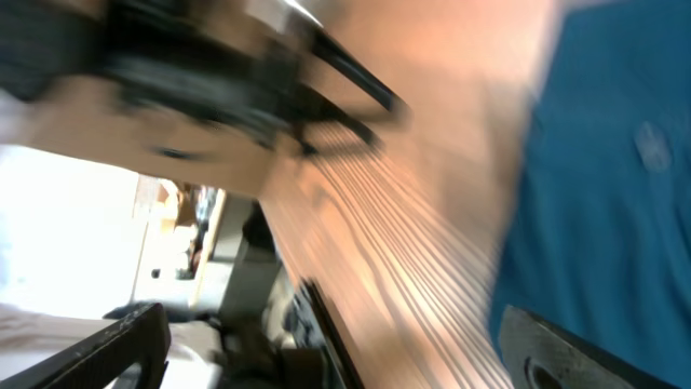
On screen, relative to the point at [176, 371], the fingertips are higher.
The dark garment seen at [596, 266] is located 207 millimetres from the end effector's fingertips.
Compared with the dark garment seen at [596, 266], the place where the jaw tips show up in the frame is lower.
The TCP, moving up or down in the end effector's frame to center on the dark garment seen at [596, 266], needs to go 63 millimetres down.
